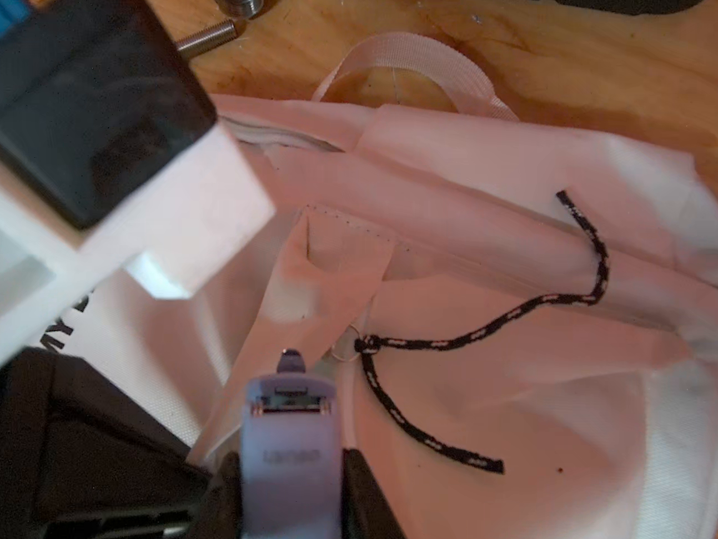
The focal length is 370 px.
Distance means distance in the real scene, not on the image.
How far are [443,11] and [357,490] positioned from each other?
0.953 feet

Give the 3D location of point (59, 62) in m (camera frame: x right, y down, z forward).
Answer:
(-0.040, -0.026, 0.043)

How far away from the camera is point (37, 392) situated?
0.259 ft

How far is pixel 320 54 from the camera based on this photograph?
278 mm

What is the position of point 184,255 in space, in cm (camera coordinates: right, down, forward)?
(-3.0, -0.2, 6.0)

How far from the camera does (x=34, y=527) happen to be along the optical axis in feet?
0.20

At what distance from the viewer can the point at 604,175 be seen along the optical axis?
198mm

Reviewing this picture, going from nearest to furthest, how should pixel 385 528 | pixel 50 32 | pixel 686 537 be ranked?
pixel 50 32 < pixel 385 528 < pixel 686 537

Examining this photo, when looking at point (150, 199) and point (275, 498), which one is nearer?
point (150, 199)

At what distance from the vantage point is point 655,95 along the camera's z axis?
0.805 feet

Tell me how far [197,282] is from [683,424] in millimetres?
209

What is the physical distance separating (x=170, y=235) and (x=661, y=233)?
0.716 ft

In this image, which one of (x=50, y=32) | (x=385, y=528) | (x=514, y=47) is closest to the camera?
(x=50, y=32)

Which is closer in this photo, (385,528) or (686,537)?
(385,528)

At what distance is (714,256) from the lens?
19.6 cm

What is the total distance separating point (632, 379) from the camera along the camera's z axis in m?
0.18

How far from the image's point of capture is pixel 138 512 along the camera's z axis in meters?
0.08

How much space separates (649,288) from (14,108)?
0.23 metres

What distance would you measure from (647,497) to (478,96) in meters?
0.20

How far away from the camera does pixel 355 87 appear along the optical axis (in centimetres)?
27.0

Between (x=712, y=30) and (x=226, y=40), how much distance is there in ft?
1.03

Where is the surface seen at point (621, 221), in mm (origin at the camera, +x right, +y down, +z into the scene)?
(119, -21, 197)

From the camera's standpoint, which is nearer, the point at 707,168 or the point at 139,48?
the point at 139,48
